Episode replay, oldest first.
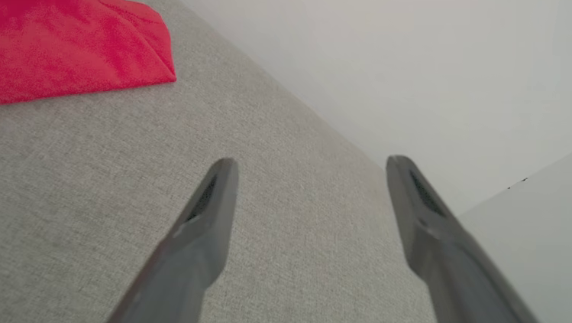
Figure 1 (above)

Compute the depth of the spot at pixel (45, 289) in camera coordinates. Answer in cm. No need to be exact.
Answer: 17
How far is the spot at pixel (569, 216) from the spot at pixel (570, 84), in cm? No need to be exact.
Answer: 50
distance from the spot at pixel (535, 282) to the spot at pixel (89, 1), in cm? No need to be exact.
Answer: 134
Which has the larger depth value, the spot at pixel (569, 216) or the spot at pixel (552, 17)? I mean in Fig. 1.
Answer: spot at pixel (569, 216)
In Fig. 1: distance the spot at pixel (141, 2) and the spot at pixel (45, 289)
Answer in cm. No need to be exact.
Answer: 25
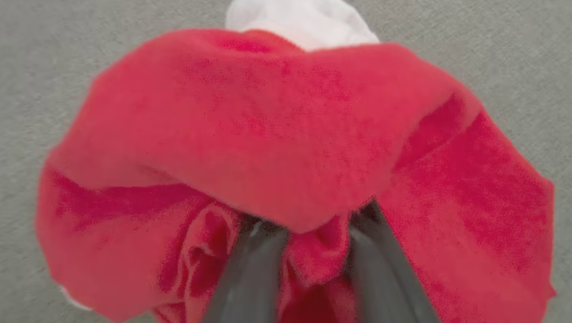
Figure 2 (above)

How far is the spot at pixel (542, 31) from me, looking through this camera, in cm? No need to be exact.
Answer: 23
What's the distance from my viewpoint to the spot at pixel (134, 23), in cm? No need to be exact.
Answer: 23
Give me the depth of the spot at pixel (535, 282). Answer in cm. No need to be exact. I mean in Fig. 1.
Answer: 113
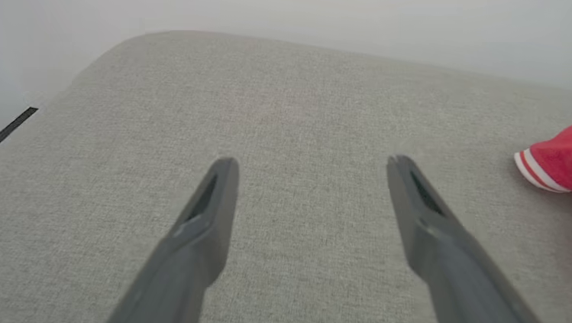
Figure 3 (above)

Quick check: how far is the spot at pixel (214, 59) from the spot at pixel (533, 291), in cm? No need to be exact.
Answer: 34
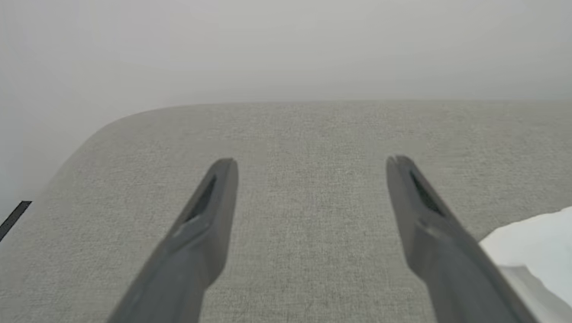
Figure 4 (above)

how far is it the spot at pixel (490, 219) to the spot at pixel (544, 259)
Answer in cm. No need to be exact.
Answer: 4
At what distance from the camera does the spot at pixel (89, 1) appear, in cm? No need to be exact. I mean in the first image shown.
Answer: 25
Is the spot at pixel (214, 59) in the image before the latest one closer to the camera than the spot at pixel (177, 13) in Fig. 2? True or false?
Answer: false
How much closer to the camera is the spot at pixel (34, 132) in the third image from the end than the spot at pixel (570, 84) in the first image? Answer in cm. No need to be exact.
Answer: 39
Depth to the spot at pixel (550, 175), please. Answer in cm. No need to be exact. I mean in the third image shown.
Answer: 25
